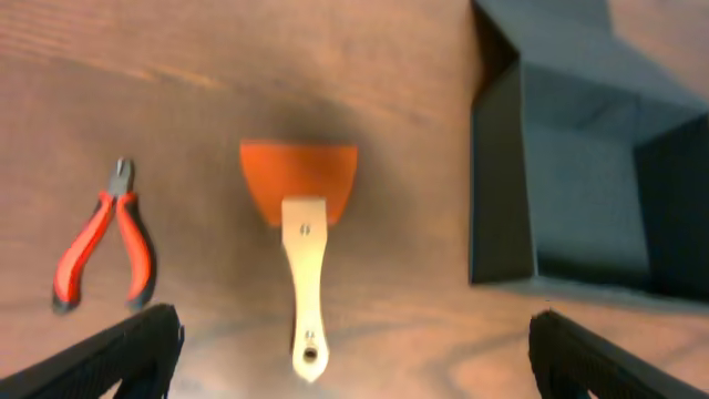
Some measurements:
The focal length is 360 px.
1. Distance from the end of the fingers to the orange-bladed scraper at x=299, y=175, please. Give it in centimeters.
20.9 centimeters
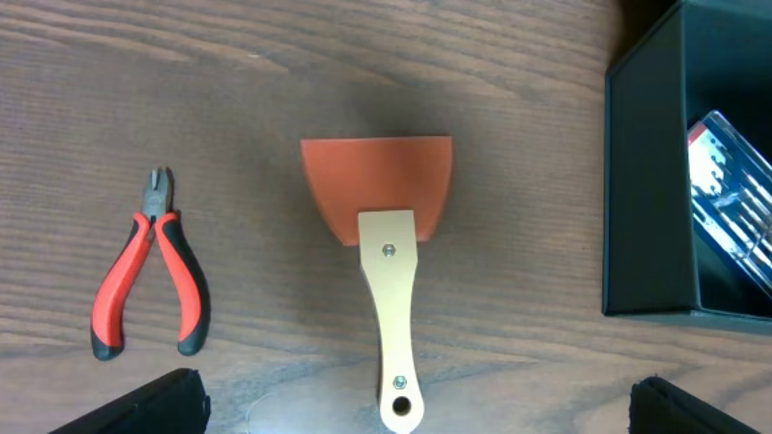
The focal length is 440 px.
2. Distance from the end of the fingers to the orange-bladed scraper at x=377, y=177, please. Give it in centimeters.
19.6 centimeters
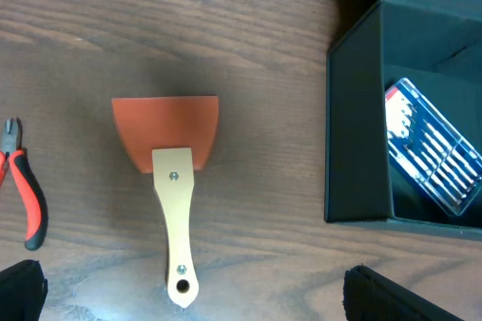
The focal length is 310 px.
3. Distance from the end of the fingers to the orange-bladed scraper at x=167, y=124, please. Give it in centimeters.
19.5 centimeters
